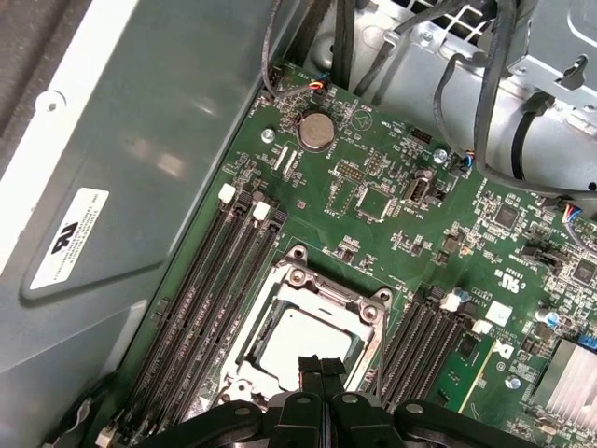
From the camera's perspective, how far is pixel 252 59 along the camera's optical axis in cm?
18.2

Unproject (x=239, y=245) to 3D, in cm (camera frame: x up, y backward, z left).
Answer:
(-1.0, -21.0, 3.4)

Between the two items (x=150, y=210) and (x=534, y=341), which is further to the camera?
(x=534, y=341)

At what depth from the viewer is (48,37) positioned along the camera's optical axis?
0.206 feet

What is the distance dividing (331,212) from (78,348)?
141 millimetres

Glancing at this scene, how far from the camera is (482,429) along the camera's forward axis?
0.09 meters

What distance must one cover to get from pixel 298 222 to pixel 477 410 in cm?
15.5

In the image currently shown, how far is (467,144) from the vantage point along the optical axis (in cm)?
22.9

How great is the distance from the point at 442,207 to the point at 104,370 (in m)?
0.22

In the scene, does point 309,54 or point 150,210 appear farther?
point 309,54

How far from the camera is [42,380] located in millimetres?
139

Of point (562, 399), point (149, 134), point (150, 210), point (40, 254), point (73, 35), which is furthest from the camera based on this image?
point (562, 399)

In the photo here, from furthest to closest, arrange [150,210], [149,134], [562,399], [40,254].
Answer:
[562,399], [150,210], [149,134], [40,254]

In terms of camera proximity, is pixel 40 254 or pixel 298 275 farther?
pixel 298 275

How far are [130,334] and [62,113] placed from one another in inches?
6.98

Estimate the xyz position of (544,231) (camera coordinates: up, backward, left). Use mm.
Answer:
(-1, -218, -146)

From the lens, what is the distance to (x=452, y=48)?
0.743ft

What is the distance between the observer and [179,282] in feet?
0.69

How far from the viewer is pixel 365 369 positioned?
0.21 meters

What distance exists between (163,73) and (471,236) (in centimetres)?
18.6

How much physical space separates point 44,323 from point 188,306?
10.2 cm

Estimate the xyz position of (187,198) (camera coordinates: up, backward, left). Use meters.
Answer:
(0.016, -0.193, 0.058)

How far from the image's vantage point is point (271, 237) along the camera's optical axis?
0.21 metres
